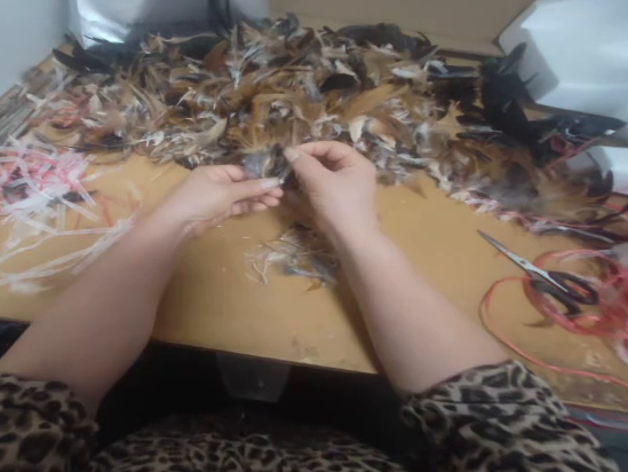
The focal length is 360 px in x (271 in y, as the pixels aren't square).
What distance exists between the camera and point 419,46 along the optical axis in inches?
26.66

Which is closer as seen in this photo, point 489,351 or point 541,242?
point 489,351

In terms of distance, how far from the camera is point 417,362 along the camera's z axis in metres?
0.310

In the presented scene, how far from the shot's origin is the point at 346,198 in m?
0.315

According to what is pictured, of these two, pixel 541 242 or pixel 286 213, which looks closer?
pixel 286 213

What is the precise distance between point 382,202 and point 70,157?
384mm

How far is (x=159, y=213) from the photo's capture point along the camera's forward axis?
0.936 ft

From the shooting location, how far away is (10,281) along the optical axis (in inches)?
11.23

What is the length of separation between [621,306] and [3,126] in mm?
760

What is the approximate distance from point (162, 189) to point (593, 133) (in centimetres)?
66.0

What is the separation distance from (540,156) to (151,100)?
1.736ft

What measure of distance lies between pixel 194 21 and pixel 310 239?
0.471 meters

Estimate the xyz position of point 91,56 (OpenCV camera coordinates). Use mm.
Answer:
(-301, -328, 420)

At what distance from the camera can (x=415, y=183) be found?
495mm

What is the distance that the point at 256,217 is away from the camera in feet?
1.345

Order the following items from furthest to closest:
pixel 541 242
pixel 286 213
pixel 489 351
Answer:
pixel 541 242 > pixel 286 213 > pixel 489 351

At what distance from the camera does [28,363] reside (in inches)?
8.55

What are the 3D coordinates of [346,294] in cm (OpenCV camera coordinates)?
(2.8, 7.6, 38.1)

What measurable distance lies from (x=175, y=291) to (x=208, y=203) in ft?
0.404

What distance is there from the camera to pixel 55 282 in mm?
305

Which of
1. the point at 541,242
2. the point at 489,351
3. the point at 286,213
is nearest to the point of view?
the point at 489,351

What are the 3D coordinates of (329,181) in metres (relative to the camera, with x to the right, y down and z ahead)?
(0.011, -0.062, 0.312)
